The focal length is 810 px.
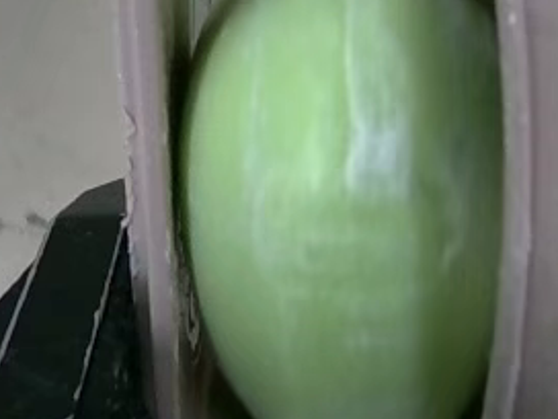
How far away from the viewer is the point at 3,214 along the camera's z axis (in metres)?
0.144

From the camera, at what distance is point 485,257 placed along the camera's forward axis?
57mm

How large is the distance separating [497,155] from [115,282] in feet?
0.104

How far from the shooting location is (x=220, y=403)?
7.2 centimetres

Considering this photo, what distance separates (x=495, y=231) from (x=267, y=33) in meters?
0.021

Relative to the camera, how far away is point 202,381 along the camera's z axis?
0.070 m

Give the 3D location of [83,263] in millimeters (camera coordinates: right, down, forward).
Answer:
(-16, 4, 66)

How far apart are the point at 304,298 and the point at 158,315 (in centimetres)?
1.4

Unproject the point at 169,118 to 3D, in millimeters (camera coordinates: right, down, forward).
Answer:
(-8, -7, 61)

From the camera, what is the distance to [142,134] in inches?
2.36

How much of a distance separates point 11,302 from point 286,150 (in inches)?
1.05

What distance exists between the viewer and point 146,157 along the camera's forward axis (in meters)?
0.061

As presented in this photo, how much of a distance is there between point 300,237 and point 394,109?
0.036 ft

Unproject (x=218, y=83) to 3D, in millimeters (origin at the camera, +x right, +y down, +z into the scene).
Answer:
(-5, -9, 59)

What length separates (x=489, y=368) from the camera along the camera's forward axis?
6.3 cm

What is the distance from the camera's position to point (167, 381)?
6.8 centimetres

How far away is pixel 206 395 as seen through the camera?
0.071m
